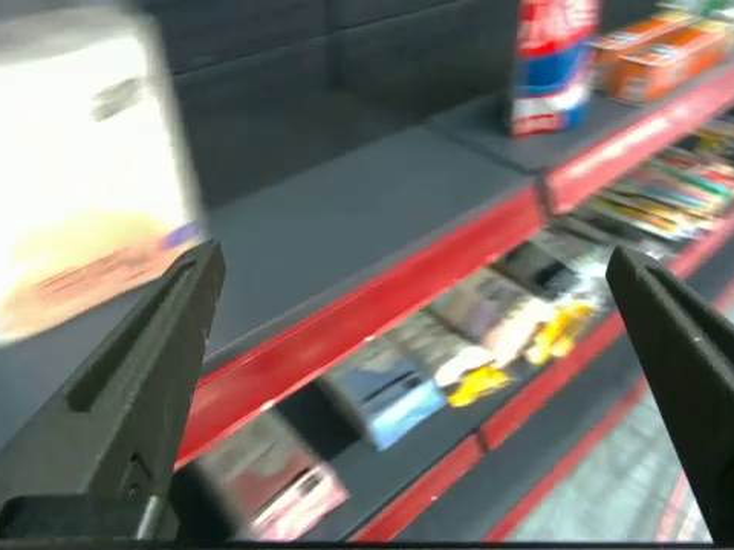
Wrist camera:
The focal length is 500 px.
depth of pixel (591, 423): 44.7 inches
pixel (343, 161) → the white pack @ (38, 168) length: 10.0 inches
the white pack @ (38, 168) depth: 10.8 inches
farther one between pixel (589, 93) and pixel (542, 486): pixel (542, 486)
